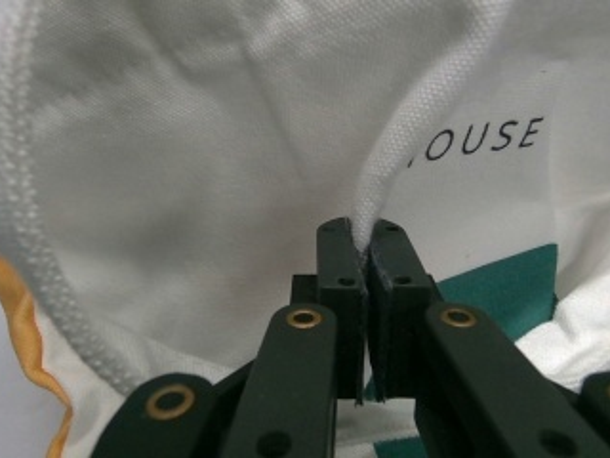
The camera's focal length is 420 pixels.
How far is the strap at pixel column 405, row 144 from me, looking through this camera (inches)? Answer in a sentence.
The distance from the camera to the strap at pixel column 405, row 144 is 3.9 inches.
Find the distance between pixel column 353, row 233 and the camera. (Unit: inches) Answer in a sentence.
The z-distance from the camera to pixel column 353, row 233 is 4.0 inches.
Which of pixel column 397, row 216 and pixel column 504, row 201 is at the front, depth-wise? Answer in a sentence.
When pixel column 397, row 216 and pixel column 504, row 201 are compared by distance to the camera, the closer is pixel column 397, row 216.
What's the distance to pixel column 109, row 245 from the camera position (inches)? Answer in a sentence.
Pixel column 109, row 245 lies at roughly 4.0 inches from the camera.
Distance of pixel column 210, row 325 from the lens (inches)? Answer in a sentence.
The estimated depth of pixel column 210, row 325 from the camera is 5.2 inches.
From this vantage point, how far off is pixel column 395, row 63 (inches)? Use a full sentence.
The distance from the camera to pixel column 395, row 63 comes out to 3.9 inches.
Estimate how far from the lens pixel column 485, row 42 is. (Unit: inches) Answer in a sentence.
In camera coordinates, pixel column 485, row 42 has a depth of 3.7 inches.
